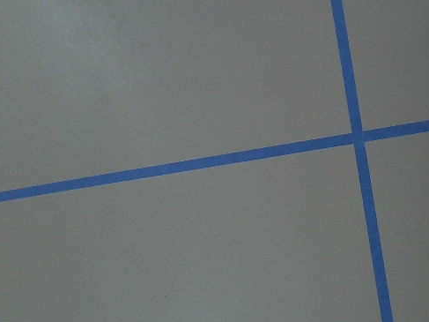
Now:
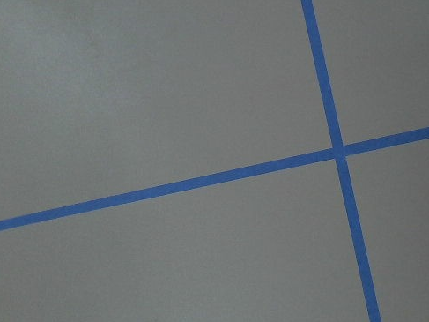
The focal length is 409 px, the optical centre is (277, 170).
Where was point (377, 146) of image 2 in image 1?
[396, 133]
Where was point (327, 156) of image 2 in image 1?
[345, 141]
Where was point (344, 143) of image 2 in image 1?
[364, 128]
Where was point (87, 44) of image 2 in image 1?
[109, 16]
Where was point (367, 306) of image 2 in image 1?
[378, 293]
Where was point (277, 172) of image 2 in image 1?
[295, 154]
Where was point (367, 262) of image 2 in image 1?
[380, 249]
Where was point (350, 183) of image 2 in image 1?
[367, 169]
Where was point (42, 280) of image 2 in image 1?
[52, 251]
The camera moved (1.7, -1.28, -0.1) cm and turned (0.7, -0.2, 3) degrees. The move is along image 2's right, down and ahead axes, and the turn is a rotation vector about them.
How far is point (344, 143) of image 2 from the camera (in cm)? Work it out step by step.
Same point in image 1: (364, 128)
Lens distortion: small
With the camera's turn undone = (364, 128) rotated by (-0.7, 0.2, -3) degrees = (363, 128)
Parallax in x = 363 - 344 = 19 px
Pixels from centre = 363 - 277 = 86 px
Depth = (focal length * move right - pixels from centre * move ahead) / parallax = (409 * 1.7 - 86 * (-0.1)) / 19 = (695.3 - (-8.6)) / 19 = 703.9 / 19 = 37.0 cm
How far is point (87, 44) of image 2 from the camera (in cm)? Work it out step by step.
Same point in image 1: (109, 16)
Lens distortion: small
With the camera's turn undone = (109, 16) rotated by (-0.7, 0.2, -3) degrees = (104, 31)
Parallax in x = 104 - 87 = 17 px
Pixels from centre = 104 - 277 = -173 px
Depth = (focal length * move right - pixels from centre * move ahead) / parallax = (409 * 1.7 - (-173) * (-0.1)) / 17 = (695.3 - 17.3) / 17 = 678 / 17 = 39.9 cm
